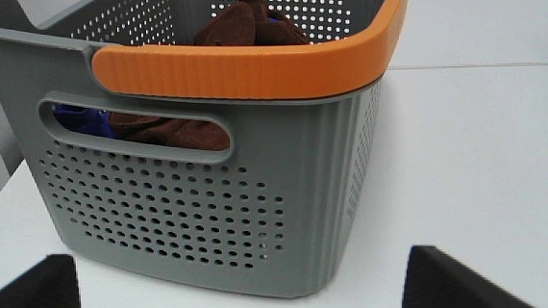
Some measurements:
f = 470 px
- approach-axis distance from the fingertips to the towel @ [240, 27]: 43.4 cm.
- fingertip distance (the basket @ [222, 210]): 17.0 cm.
